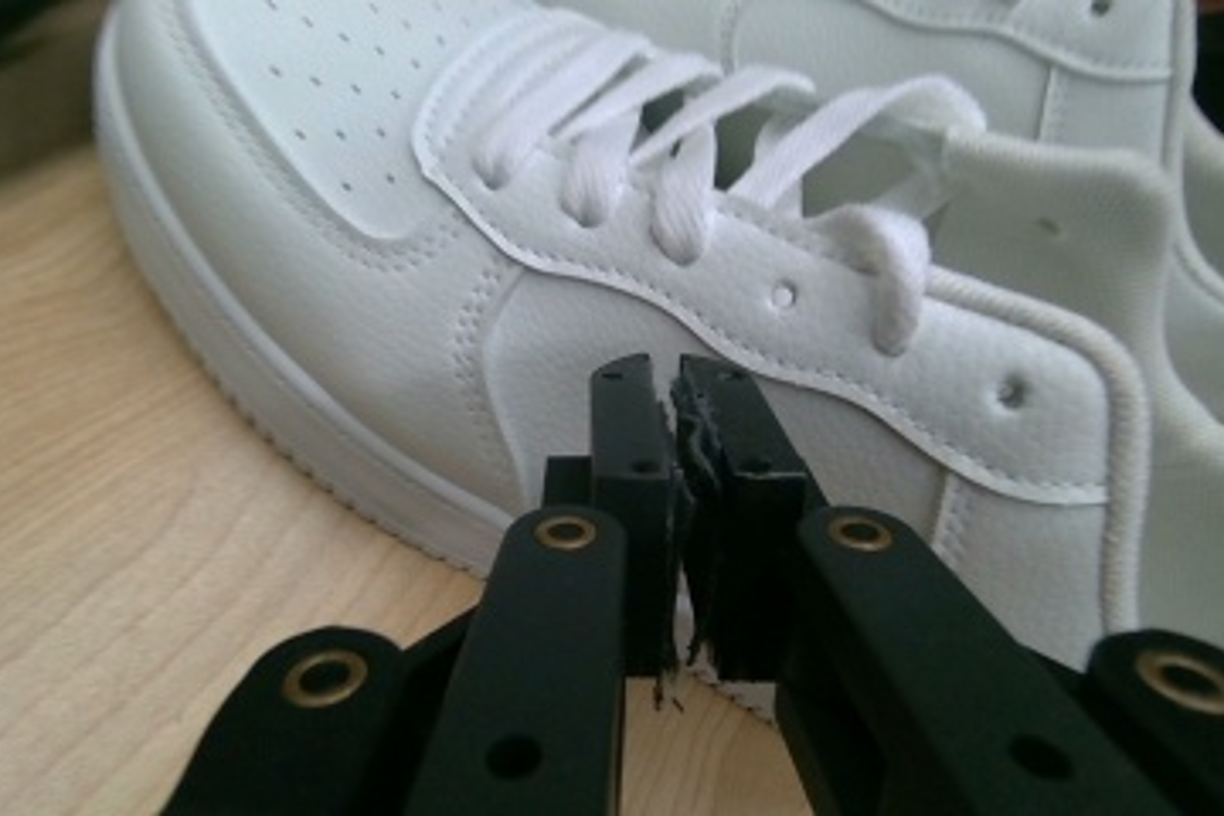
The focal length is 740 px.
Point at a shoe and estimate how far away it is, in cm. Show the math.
Location: (423, 236)
Edges: (123, 227), (1141, 387)
Size in pixels = sqrt((1141 - 123)^2 + (387 - 227)^2) = 1030 px
Physical size: about 17.1 cm
Depth = focal length * physical size / size in pixels = 740 * 17.1 / 1030 = 12.3 cm
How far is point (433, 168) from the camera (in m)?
0.123
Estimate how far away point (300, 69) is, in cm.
12.8
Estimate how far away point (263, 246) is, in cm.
12.5
